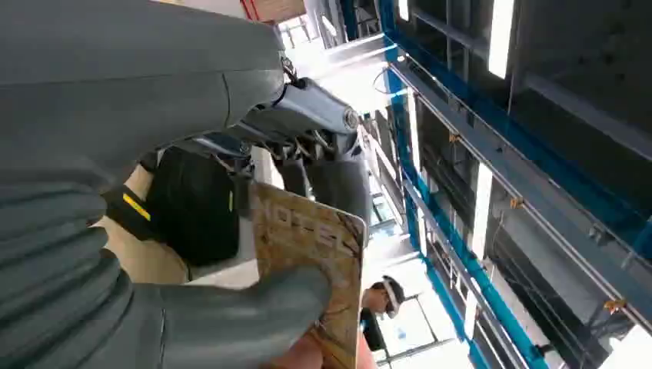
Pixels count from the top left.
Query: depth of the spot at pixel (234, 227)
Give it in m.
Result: 0.643 m
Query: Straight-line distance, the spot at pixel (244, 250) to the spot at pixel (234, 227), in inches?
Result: 2.0 in
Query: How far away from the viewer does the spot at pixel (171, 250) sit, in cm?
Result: 60.3 cm
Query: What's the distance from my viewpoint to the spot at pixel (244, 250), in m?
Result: 0.648 m
